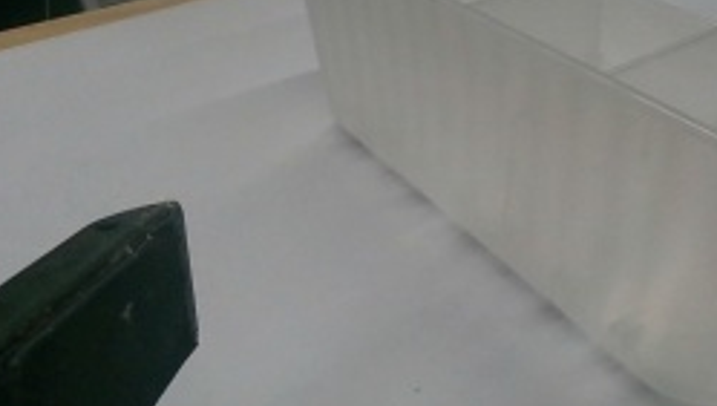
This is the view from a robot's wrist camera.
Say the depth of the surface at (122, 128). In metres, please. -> 0.319 m
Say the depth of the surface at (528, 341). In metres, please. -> 0.196 m
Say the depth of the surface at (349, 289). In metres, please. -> 0.222 m
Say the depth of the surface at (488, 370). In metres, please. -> 0.190 m
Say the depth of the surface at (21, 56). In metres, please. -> 0.392 m
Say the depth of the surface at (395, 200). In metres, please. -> 0.257 m
